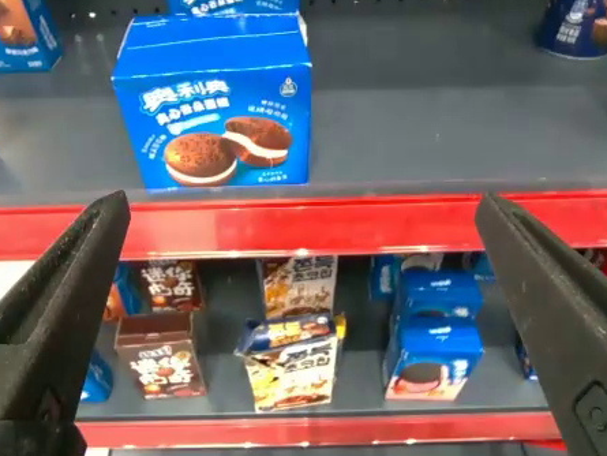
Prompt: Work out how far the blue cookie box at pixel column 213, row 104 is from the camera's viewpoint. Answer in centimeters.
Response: 24.1 centimeters

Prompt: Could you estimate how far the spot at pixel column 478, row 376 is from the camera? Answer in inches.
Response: 23.8 inches

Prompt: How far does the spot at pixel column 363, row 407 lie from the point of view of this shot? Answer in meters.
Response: 0.593 meters

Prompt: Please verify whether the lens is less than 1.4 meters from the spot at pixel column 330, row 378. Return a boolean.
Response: True

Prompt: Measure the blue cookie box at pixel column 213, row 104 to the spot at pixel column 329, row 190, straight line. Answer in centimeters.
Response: 8.6 centimeters

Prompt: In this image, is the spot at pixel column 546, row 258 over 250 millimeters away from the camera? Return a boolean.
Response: False

